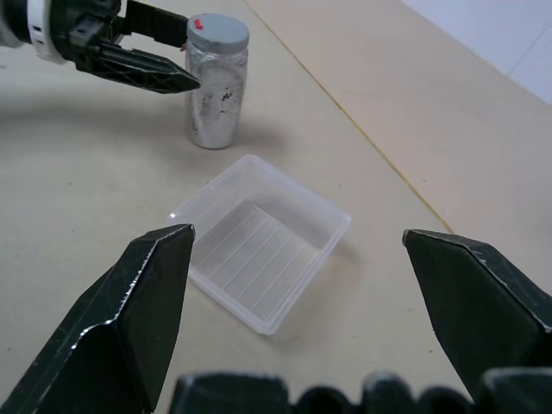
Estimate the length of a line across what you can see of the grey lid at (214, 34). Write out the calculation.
True size ≈ 4.8 cm
Endpoints: (187, 34), (248, 34)
Apparent size = 248 - 187 = 61 px
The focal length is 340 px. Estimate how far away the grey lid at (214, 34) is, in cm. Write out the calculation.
Depth = focal length × true size / apparent size = 340 × 4.8 / 61 = 26.8 cm
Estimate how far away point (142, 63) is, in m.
0.237
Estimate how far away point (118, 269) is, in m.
0.068
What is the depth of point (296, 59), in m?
0.475
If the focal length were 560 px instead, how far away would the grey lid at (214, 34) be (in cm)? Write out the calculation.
Depth = focal length × true size / apparent size = 560 × 4.8 / 61 = 44.1 cm
